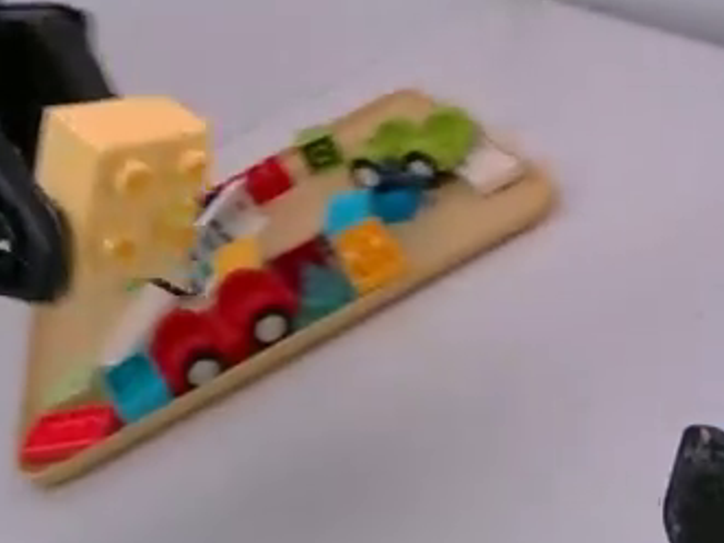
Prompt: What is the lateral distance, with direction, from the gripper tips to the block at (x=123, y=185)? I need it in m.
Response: Left: 0.026 metres.

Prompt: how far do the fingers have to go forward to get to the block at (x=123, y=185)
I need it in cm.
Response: 9.0 centimetres.

